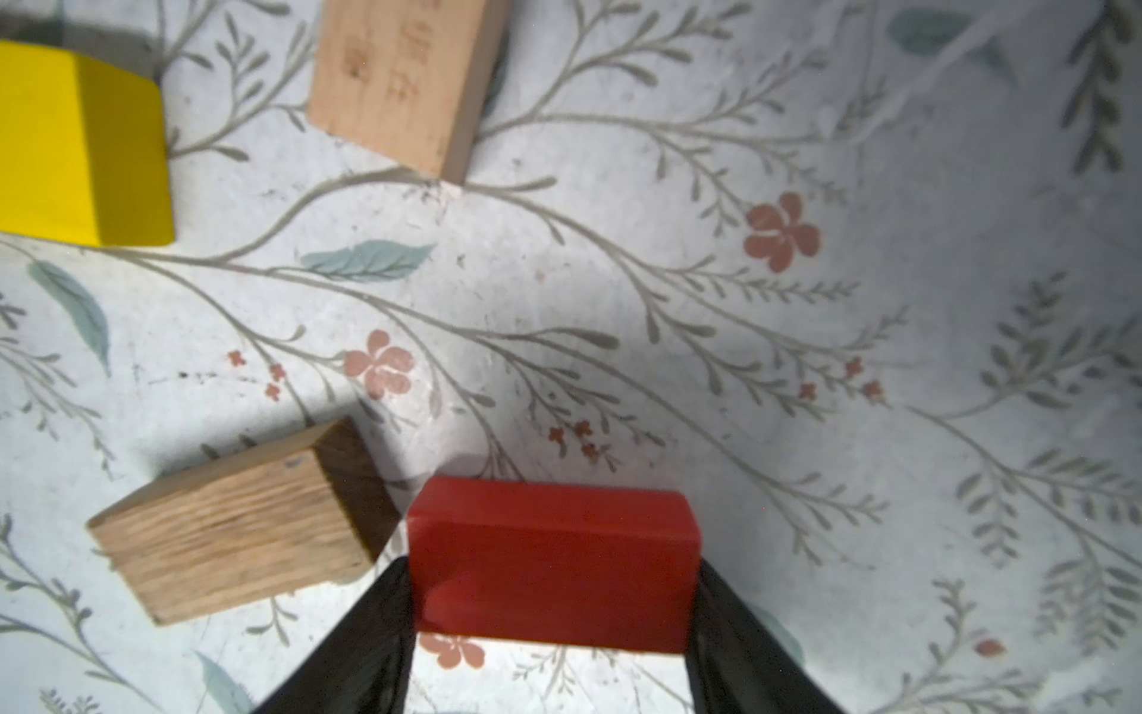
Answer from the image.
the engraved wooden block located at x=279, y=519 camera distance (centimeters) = 8
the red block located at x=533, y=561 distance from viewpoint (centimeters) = 8
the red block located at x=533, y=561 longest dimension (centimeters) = 6
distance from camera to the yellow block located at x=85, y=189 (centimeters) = 7
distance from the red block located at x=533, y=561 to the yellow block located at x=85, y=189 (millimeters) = 104
